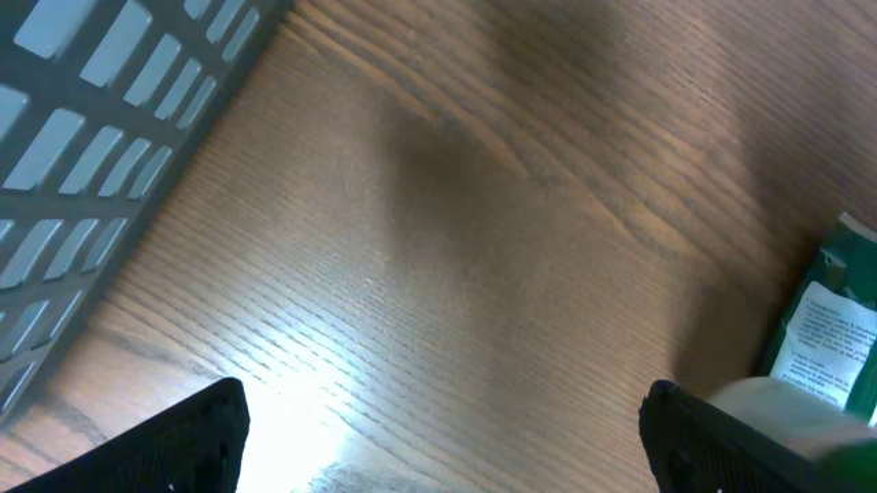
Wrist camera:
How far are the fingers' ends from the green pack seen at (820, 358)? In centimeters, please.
29.0

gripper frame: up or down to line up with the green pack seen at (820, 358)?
down

